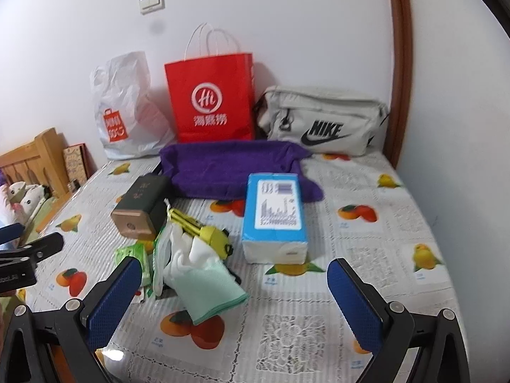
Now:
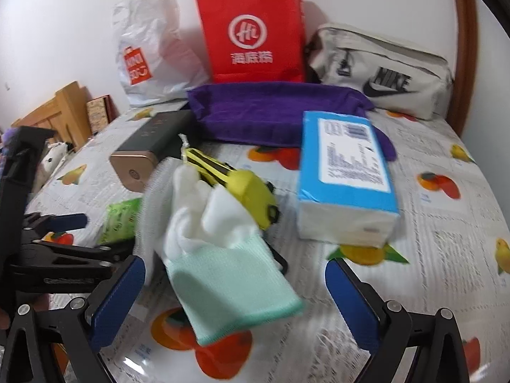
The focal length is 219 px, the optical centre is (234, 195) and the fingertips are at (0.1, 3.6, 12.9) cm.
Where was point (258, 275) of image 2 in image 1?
[222, 283]
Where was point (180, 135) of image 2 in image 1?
[164, 200]
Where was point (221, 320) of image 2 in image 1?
[204, 309]
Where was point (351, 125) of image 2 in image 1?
[281, 183]
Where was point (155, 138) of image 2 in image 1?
[146, 201]
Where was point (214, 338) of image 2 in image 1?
[202, 319]
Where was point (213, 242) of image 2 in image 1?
[196, 267]
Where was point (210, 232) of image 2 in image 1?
[193, 262]
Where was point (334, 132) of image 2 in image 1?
[267, 191]
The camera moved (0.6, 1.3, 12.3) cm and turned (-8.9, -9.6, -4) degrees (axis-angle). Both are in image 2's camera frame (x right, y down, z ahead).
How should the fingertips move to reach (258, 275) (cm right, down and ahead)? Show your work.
Same point in image 1: (222, 283)
Lens distortion: too large to triangulate
Depth: about 12.6 cm
Right of the camera: about 1.5 cm
Down from the camera: about 4.8 cm
Offset = (right, down, depth) - fingertips = (1.5, 4.8, 12.6) - (0.1, 3.6, 12.9) = (1.4, 1.2, -0.3) cm
Between the fingers? maybe
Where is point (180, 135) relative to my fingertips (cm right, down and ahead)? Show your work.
Same point in image 1: (164, 200)
Lens distortion: too large to triangulate
Depth: about 27.8 cm
Right of the camera: about -7.2 cm
Down from the camera: about -8.1 cm
Offset = (right, down, depth) - fingertips = (-7.2, -8.1, 27.8) - (0.1, 3.6, 12.9) = (-7.3, -11.7, 14.9) cm
Between the fingers? no
